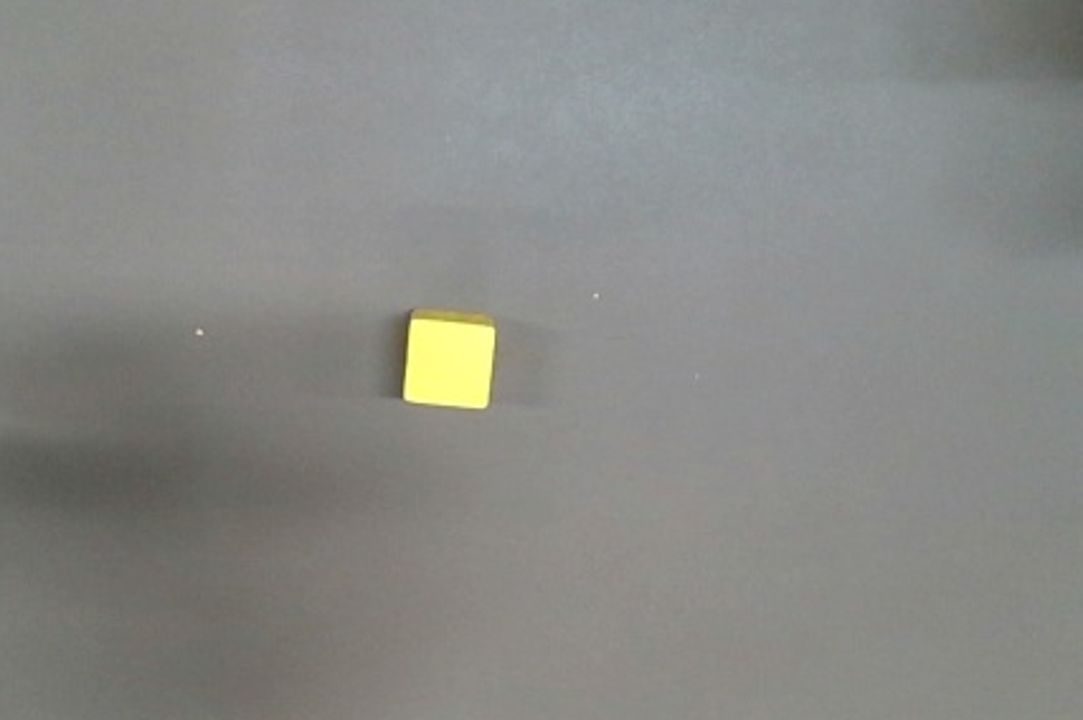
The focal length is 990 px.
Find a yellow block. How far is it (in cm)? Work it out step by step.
Position in the image: (450, 346)
Edge pixels: (446, 403), (454, 313)
Size in the image = √((454 - 446)² + (403 - 313)²) = 90 px
True size ≈ 5.2 cm
Distance = focal length × true size / size in the image = 990 × 5.2 / 90 = 57.2 cm
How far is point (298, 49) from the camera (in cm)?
56.8
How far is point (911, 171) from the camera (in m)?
0.574
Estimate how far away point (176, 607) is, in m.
0.655
